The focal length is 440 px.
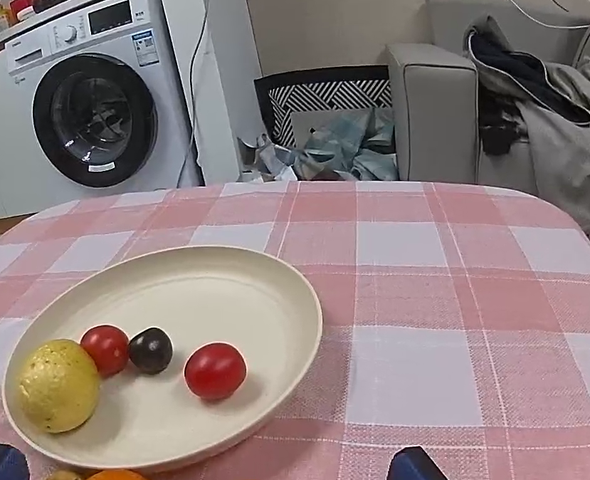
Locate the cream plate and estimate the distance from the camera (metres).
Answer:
(281, 295), 0.283 metres

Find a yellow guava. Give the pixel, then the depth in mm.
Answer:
(58, 385), 183 mm

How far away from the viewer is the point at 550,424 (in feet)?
0.612

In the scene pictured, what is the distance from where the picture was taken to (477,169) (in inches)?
40.35

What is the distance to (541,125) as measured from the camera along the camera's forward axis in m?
0.940

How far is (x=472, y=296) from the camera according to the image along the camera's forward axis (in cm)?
28.9

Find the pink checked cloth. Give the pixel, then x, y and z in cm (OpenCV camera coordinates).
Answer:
(473, 337), at (11.3, 5.4, 25.2)

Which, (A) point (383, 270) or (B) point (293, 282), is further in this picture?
(A) point (383, 270)

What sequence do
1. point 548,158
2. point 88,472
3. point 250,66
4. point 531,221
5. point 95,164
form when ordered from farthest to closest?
point 250,66
point 95,164
point 548,158
point 531,221
point 88,472

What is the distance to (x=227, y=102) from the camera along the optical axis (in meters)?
1.316

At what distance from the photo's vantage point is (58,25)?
1.171m

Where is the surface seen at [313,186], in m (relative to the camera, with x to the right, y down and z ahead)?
(0.021, -0.059, 0.484)

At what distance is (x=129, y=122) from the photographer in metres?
1.455

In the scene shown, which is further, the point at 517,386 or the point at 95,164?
the point at 95,164

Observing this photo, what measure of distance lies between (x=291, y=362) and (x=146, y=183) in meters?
1.294

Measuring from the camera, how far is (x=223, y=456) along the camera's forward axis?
189 mm

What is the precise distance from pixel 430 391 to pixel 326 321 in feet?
0.278

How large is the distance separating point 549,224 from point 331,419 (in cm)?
31.0

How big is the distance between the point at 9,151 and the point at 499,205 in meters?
1.779

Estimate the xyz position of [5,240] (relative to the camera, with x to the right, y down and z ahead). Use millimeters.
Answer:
(-373, -15, 484)
